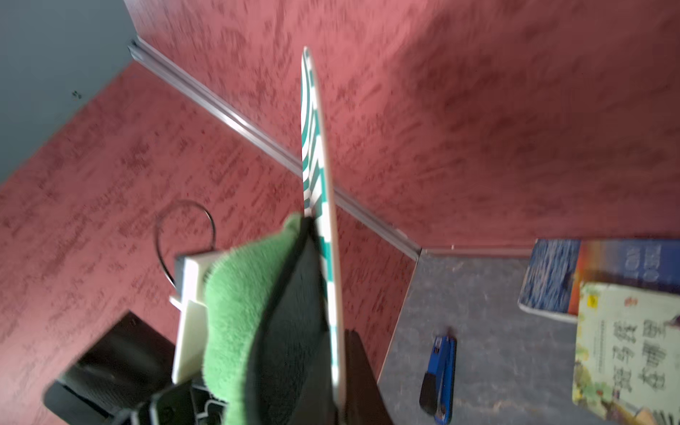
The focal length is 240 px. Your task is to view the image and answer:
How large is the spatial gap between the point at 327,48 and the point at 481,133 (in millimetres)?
256

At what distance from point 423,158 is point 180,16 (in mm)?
507

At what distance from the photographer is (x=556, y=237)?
48.8 centimetres

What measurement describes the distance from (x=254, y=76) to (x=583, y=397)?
29.23 inches

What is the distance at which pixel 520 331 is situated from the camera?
472 mm

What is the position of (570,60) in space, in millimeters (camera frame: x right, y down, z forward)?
(232, -143, 244)

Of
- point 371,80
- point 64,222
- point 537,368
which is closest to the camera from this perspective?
point 371,80

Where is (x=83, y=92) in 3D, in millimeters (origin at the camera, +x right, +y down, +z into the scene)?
(-555, -242, 511)

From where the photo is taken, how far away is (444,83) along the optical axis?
32.1 centimetres

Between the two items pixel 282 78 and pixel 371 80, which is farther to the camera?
pixel 282 78

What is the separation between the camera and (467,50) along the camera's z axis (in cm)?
27.5

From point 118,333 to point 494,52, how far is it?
1.450ft

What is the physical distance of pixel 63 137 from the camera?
19.98 inches

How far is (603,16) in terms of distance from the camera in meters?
0.21

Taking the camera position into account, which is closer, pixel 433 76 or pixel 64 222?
pixel 433 76

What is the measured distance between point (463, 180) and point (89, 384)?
1.770 ft

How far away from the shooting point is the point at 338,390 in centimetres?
6.8

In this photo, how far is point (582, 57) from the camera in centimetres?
23.8

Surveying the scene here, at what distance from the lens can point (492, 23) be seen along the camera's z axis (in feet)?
0.81

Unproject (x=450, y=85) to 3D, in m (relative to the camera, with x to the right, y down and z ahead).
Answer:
(0.145, -0.157, 0.319)

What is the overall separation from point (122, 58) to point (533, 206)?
3.030ft

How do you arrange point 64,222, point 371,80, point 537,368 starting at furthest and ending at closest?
point 64,222, point 537,368, point 371,80

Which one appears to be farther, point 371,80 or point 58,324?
point 58,324
